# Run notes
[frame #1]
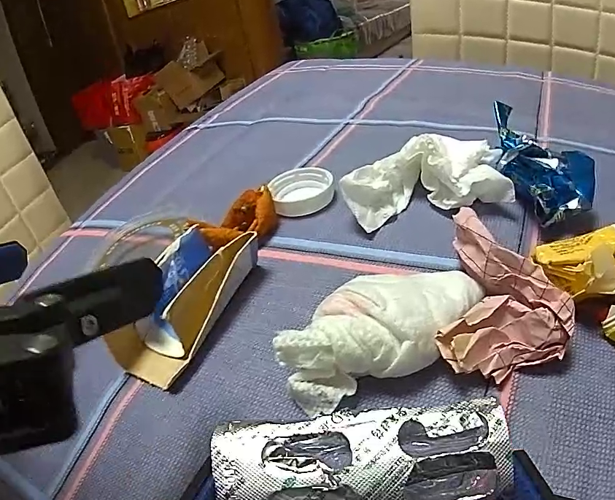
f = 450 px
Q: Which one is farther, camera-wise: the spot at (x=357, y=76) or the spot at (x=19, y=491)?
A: The spot at (x=357, y=76).
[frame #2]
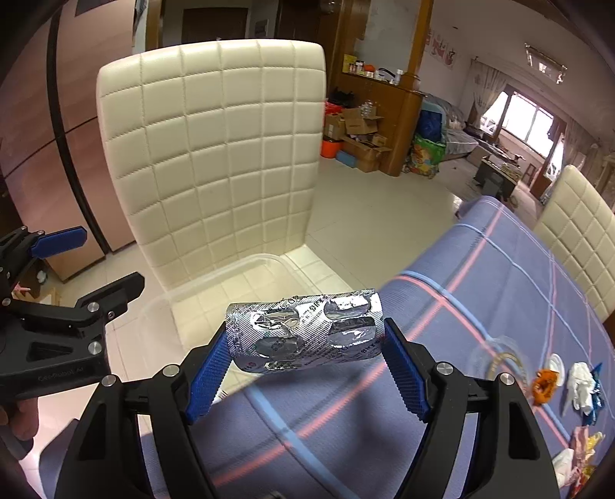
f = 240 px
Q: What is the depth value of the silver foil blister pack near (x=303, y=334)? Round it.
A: ~10 centimetres.
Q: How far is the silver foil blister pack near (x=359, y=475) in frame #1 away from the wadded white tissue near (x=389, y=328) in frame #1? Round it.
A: ~6 centimetres.
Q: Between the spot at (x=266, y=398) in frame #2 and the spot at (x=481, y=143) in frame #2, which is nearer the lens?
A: The spot at (x=266, y=398) in frame #2.
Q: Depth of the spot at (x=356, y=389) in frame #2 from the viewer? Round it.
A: ~13 centimetres.
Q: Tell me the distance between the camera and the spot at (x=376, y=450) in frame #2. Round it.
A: ~10 centimetres.
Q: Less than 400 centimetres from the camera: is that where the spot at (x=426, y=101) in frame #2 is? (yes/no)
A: Yes.
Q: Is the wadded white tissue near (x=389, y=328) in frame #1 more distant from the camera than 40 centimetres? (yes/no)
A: No.
